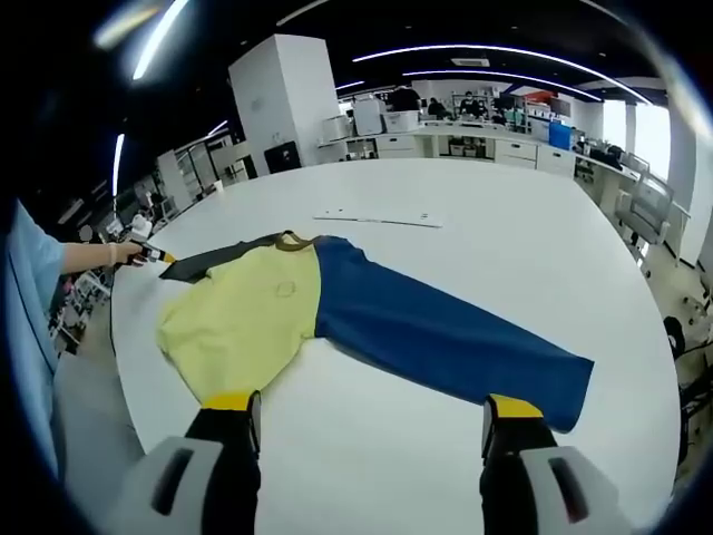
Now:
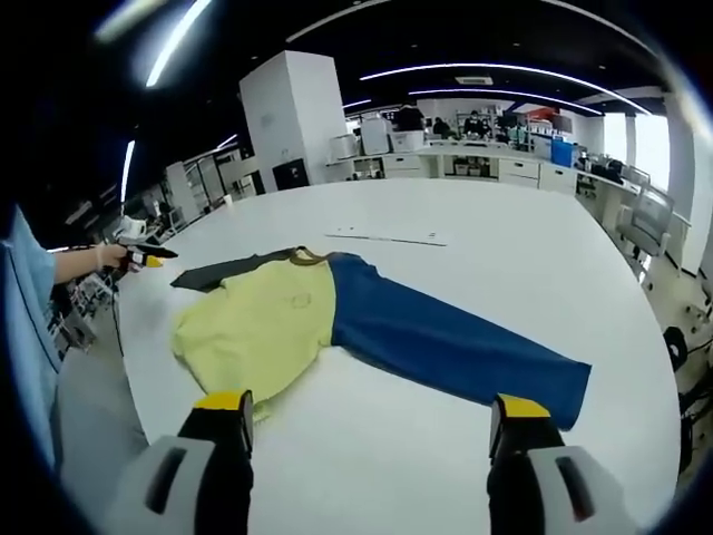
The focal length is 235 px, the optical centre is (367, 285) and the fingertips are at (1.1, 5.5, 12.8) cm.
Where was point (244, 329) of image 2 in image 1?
[229, 321]
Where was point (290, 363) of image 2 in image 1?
[273, 358]
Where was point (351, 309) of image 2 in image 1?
[336, 297]
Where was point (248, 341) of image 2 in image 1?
[233, 335]
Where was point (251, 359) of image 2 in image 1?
[235, 353]
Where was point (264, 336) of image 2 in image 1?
[247, 328]
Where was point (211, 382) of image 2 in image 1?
[194, 379]
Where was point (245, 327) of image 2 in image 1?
[230, 319]
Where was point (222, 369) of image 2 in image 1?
[206, 365]
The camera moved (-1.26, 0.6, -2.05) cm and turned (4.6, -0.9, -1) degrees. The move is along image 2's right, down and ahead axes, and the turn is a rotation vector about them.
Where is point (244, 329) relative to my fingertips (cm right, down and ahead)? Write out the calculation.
In image 1: (229, 321)
Lens distortion: too large to triangulate
Estimated depth ~ 30.7 cm
Right of the camera ~ -18.1 cm
Down from the camera ~ 6.4 cm
From the fingertips = (right, down, depth) - fingertips = (-18.1, 6.4, 30.7) - (1.1, 5.5, 12.8) = (-19.2, 0.9, 17.9) cm
Would closing now pinch that exact spot? no
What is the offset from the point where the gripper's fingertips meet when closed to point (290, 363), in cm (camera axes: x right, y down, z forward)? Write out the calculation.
In image 1: (273, 358)
Lens distortion: too large to triangulate
Estimated depth ~ 24.5 cm
Right of the camera ~ -8.8 cm
Down from the camera ~ 8.9 cm
From the fingertips = (right, down, depth) - fingertips = (-8.8, 8.9, 24.5) - (1.1, 5.5, 12.8) = (-9.9, 3.4, 11.7) cm
Would closing now pinch that exact spot? no
